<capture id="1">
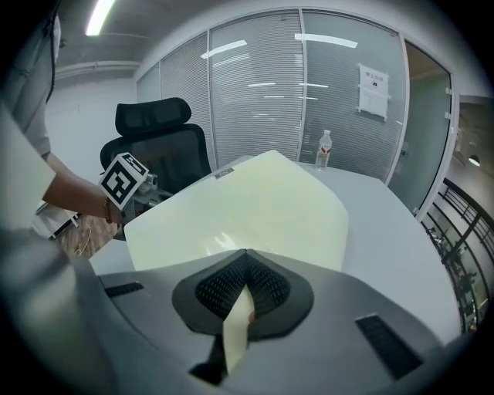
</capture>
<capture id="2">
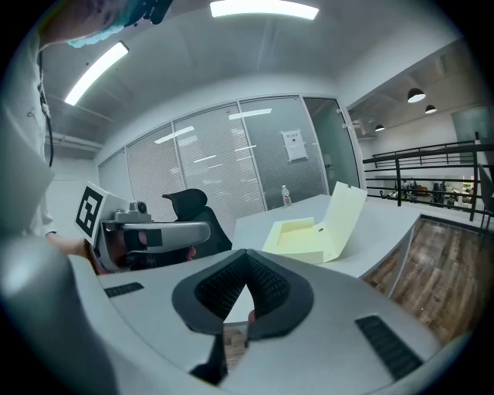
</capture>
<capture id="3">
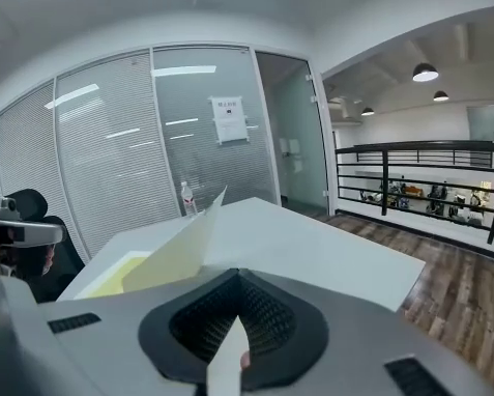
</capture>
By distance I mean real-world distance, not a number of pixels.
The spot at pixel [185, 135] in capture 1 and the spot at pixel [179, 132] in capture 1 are 3.6 cm apart.
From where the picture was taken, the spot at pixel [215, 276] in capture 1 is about 6.6 cm away.
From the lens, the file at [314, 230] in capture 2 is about 56.2 cm away.
